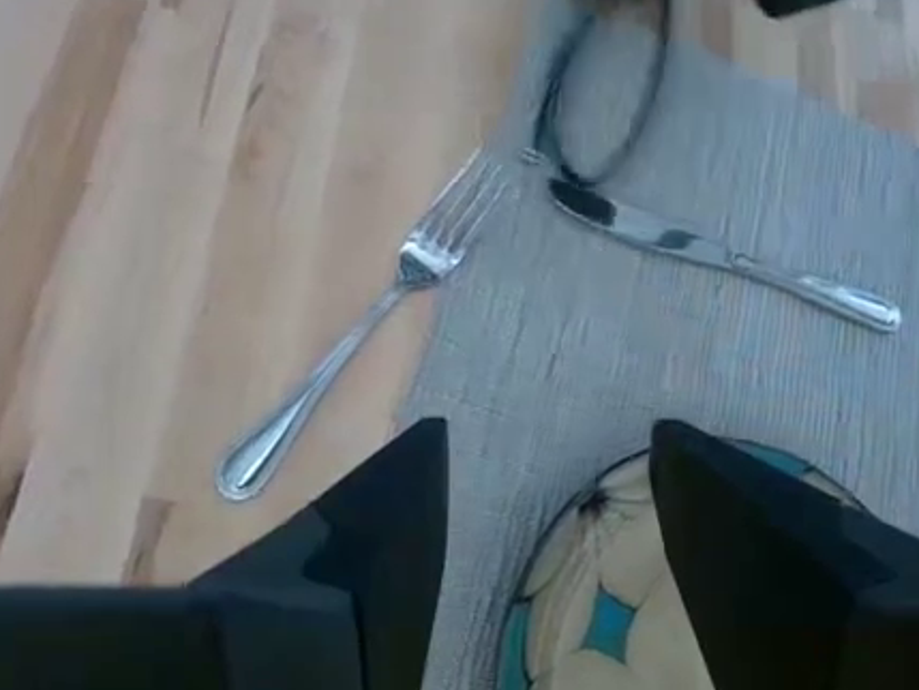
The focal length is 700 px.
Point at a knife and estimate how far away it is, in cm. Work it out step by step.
Location: (628, 223)
Endpoints: (552, 196), (899, 323)
Size in the image = √((899 - 552)² + (323 - 196)²) = 370 px
True size ≈ 21.5 cm
Distance = focal length × true size / size in the image = 700 × 21.5 / 370 = 40.7 cm
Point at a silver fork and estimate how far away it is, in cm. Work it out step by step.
Location: (438, 241)
Endpoints: (229, 498), (499, 165)
Size in the image = √((499 - 229)² + (498 - 165)²) = 429 px
True size ≈ 20.8 cm
Distance = focal length × true size / size in the image = 700 × 20.8 / 429 = 33.9 cm
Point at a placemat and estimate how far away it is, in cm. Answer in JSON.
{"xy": [600, 339], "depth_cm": 35.2}
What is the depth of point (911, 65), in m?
0.468
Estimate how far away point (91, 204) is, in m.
0.310
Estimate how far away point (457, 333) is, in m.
0.335
